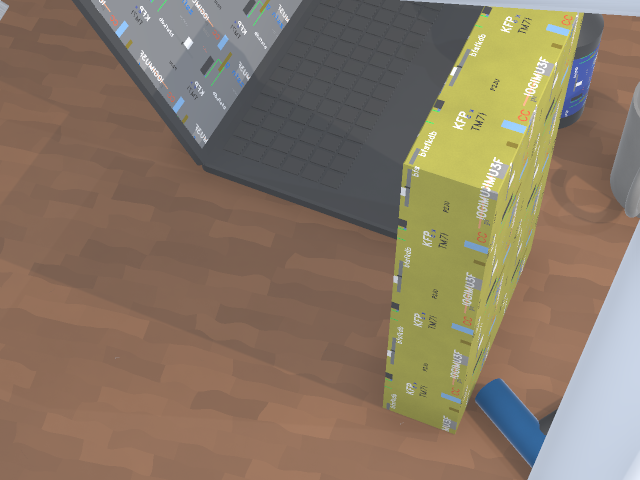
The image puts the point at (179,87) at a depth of 110.8 cm.
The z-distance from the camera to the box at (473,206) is 76.4 cm.
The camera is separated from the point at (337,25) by 123.1 cm.
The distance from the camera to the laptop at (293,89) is 118.1 cm.
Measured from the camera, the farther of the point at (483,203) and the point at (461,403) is the point at (461,403).
